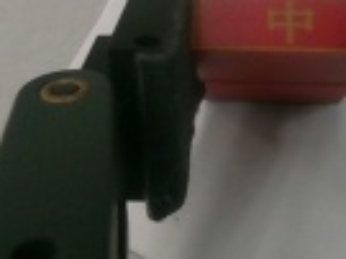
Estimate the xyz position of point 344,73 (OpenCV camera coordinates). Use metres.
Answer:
(0.033, -0.011, 0.105)

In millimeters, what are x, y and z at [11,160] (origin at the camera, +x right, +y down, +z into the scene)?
(-18, 3, 68)

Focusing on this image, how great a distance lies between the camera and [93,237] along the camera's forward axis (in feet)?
0.190

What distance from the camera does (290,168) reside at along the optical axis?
0.130m

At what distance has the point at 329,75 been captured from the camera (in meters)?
0.107

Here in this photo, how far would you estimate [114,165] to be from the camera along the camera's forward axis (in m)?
0.068

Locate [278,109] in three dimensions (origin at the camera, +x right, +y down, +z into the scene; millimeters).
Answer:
(25, -5, 133)

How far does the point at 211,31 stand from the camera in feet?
0.324

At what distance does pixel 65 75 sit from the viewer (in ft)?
0.272

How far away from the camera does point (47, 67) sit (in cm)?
14.2

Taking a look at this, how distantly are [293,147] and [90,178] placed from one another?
7.5 cm

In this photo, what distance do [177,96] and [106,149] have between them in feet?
0.065

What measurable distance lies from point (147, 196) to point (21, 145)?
0.086ft

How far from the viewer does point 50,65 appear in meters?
0.142

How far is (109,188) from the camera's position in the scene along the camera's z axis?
0.063 meters
